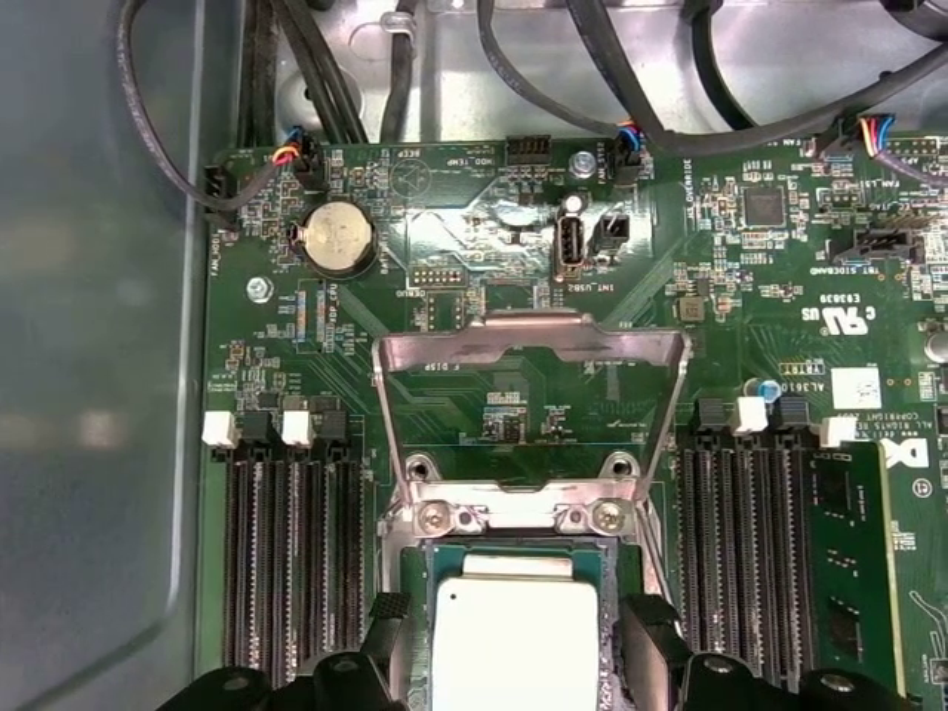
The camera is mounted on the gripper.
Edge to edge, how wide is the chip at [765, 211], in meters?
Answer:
Around 0.012 m, I'd say.
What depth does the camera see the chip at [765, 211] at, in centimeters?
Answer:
Approximately 16.8 cm.
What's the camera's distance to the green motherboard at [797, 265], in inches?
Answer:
Its depth is about 6.6 in.
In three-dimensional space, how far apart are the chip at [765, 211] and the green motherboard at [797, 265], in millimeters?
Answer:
Close to 18 mm.
